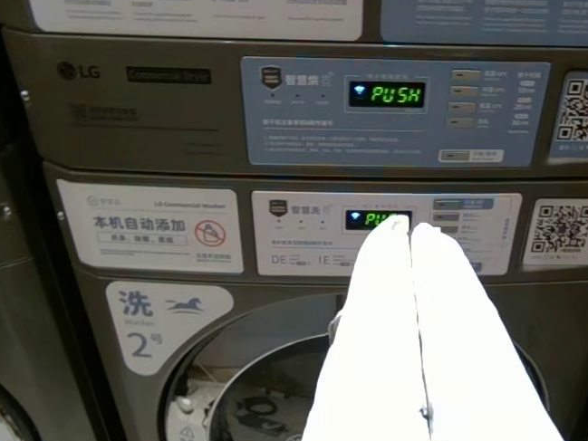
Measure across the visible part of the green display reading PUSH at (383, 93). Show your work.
Physical span ~ 7.0 cm
Endpoints: (349, 93), (424, 95)
Span in pixels = sqrt((424 - 349)**2 + (95 - 93)**2) = 75 px
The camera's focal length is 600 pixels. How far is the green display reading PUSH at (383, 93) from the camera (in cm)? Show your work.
Depth = focal length * physical span / span in pixels = 600 * 7.0 / 75 = 56.0 cm
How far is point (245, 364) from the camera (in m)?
0.767
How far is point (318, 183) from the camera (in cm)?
60.3
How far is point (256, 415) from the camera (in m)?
0.837
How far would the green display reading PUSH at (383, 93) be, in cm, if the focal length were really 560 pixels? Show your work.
Depth = focal length * physical span / span in pixels = 560 * 7.0 / 75 = 52.3 cm
